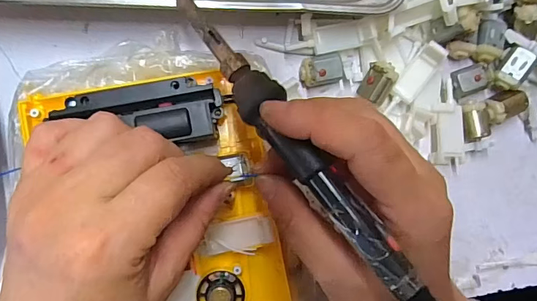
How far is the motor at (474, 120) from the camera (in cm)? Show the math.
Endpoints: (475, 102), (475, 141)
Physical size ~ 2.8 cm
Apparent size = 141 - 102 = 39 px
Focal length ~ 410 px
Depth = focal length * physical size / apparent size = 410 * 2.8 / 39 = 29.4 cm
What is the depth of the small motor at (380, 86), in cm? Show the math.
Endpoints: (389, 62), (369, 101)
Physical size ~ 2.9 cm
Apparent size = sqrt((389 - 369)**2 + (101 - 62)**2) = 44 px
Depth = focal length * physical size / apparent size = 410 * 2.9 / 44 = 27.0 cm
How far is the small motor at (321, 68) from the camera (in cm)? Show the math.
Endpoints: (298, 74), (343, 66)
Physical size ~ 3.1 cm
Apparent size = sqrt((343 - 298)**2 + (74 - 66)**2) = 46 px
Depth = focal length * physical size / apparent size = 410 * 3.1 / 46 = 27.6 cm
